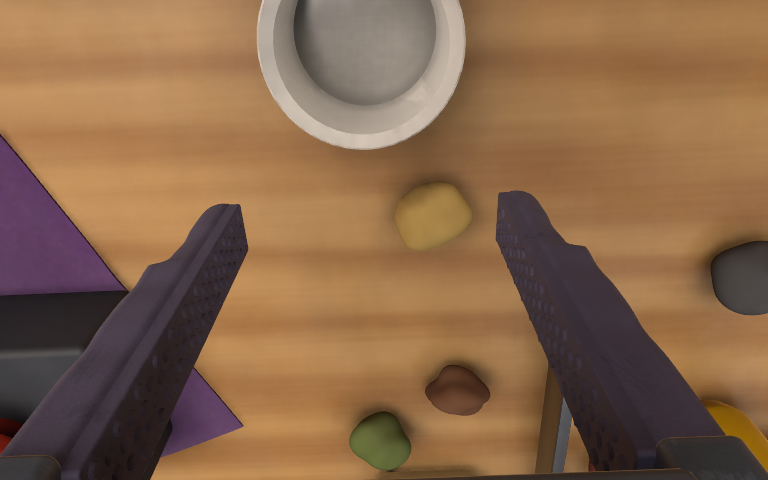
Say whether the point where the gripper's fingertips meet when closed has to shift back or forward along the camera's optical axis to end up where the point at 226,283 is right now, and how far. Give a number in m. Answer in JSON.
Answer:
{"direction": "back", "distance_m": 0.021}

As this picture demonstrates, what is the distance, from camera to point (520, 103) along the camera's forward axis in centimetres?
24.9

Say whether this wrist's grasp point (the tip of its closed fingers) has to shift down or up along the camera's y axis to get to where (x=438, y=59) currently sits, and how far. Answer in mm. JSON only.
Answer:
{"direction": "up", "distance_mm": 68}

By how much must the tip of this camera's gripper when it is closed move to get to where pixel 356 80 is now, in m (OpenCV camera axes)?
(-0.008, -0.068, 0.073)

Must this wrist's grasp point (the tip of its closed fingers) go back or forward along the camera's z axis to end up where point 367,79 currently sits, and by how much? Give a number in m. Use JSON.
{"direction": "forward", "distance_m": 0.073}

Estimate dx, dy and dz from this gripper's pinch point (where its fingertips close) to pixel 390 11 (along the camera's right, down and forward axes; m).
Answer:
(0.007, -0.094, 0.060)

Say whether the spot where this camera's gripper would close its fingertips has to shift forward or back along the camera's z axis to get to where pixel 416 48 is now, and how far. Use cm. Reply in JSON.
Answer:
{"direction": "forward", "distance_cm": 6.7}

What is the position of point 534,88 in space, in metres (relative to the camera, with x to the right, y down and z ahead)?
(0.071, -0.072, 0.246)

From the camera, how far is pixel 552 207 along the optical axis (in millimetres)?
274

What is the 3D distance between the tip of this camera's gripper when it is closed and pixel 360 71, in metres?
0.101

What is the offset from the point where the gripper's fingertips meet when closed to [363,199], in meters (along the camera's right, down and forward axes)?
(-0.006, -0.015, 0.103)

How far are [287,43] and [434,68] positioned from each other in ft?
0.203

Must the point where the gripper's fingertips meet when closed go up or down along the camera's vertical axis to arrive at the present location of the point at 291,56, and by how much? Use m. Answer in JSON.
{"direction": "up", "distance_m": 0.072}

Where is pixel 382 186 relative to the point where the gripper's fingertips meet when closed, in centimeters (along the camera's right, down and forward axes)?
(0.4, -2.1, 9.9)

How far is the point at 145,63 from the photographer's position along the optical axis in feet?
0.784

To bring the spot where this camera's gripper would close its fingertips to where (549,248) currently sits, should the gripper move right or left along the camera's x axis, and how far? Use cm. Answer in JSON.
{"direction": "right", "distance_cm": 4.5}

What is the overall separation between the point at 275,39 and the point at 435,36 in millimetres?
78

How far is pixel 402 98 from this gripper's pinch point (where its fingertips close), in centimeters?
9.2

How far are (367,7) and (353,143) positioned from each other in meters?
0.069

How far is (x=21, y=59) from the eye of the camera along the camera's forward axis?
0.780 ft
